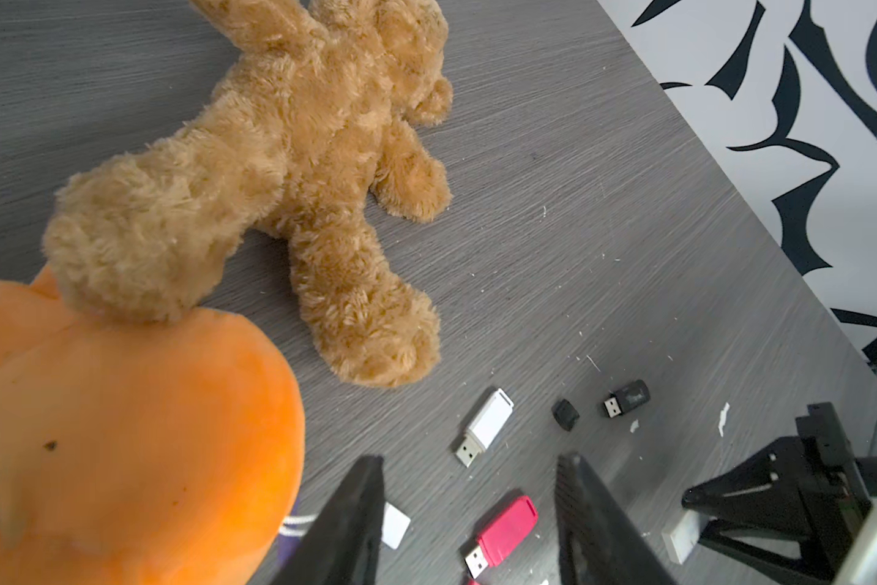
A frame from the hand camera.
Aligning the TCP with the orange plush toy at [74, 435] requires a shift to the left.
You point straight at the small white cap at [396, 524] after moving 4.0 cm left and 15.5 cm down.
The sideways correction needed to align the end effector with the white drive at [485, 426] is 1.5 cm right.
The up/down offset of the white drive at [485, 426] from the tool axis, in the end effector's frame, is 14.4 cm down.
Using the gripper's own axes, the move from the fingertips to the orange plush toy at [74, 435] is 12.8 cm left, 2.4 cm down and 3.2 cm forward.
